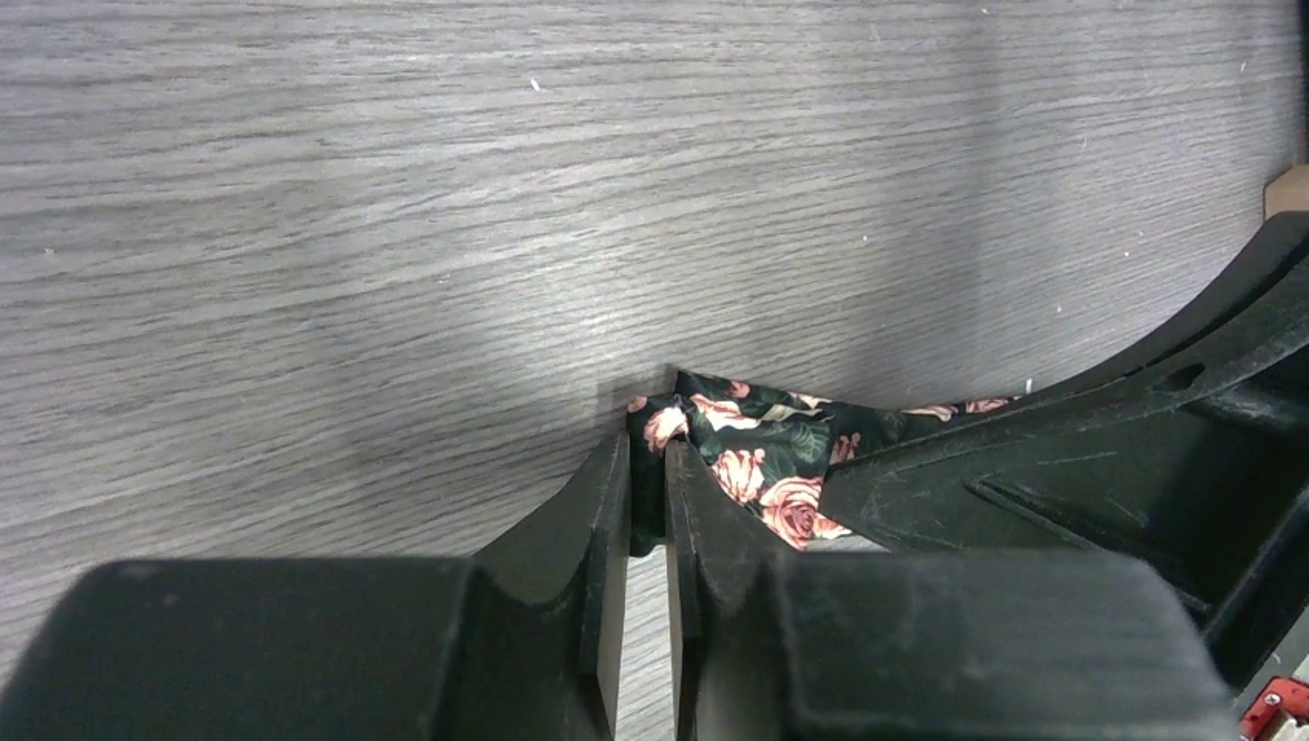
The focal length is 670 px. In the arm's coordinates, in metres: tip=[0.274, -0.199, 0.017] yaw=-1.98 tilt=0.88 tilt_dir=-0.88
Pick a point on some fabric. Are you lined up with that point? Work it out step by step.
Fabric: at (766, 433)
Spot straight below the gripper: (626, 447)
Error right in the picture ≈ 0.031 m
Error up in the picture ≈ 0.002 m
Picture right, in the arm's axes = (cos(yaw), sin(yaw)) = (cos(-1.98), sin(-1.98)) = (-0.398, -0.917)
Picture up, in the arm's axes = (-sin(yaw), cos(yaw)) = (0.917, -0.398)
Move = error right × picture right + error up × picture up = 0.031 × (-0.398, -0.917) + 0.002 × (0.917, -0.398) = (-0.011, -0.029) m
Target = tip + move = (0.274, -0.199) + (-0.011, -0.029) = (0.263, -0.228) m
Distance to move = √((-0.011)² + (-0.029)²) = 0.031 m
Lined up (within 0.02 m)? 0.031 ≥ 0.02, so no
